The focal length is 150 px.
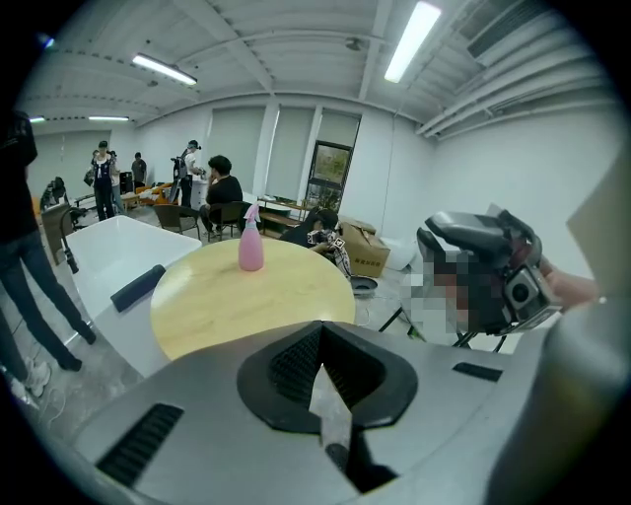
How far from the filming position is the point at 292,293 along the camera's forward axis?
1.272 ft

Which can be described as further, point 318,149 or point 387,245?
point 318,149

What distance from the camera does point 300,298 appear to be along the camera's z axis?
14.89 inches

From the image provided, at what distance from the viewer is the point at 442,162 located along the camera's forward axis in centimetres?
184.5

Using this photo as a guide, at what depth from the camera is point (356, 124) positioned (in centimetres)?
225.0

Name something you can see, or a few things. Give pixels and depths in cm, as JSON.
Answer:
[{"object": "bottle", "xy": [250, 249], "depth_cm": 40.6}, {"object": "tabletop", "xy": [257, 302], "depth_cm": 33.4}]

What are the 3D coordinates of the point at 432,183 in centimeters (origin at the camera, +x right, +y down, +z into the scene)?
(202.5, -117.5, 211.4)

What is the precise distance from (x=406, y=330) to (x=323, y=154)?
3.083 meters

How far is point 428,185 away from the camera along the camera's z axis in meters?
2.221

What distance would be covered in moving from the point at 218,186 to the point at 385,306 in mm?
2240

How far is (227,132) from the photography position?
237.9 centimetres

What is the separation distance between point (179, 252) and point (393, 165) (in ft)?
10.167

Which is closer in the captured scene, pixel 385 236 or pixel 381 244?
pixel 381 244

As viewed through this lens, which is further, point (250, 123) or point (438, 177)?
point (250, 123)

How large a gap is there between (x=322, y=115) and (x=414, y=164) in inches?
75.94

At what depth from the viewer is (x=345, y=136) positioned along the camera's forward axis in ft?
7.765

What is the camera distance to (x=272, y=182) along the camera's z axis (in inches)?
110.39

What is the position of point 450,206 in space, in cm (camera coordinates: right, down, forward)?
(189.6, -62.7, 166.7)
